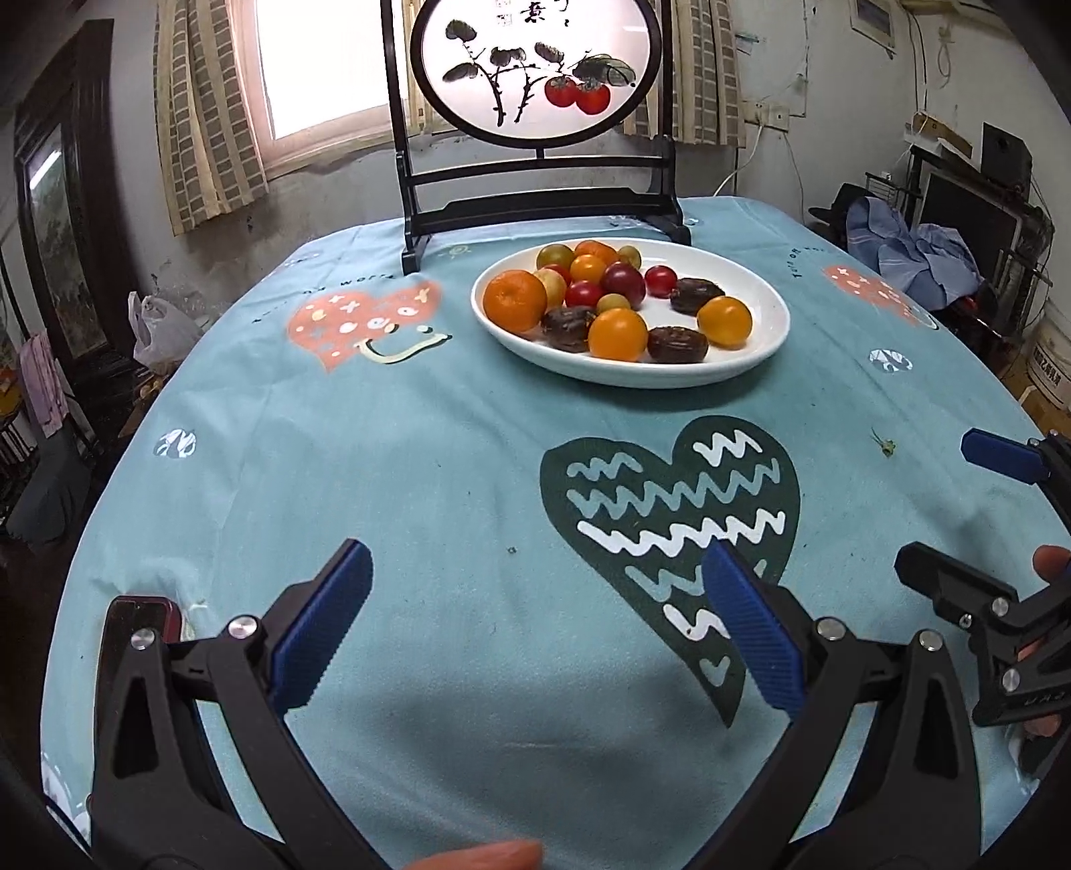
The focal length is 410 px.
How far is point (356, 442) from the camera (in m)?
0.236
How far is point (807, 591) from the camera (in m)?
0.151
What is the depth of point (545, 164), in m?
0.444
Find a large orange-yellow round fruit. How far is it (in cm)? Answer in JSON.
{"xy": [723, 318], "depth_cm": 26.5}
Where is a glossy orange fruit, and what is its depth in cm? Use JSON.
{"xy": [515, 297], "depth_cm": 27.5}
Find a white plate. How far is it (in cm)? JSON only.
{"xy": [771, 318], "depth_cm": 28.4}
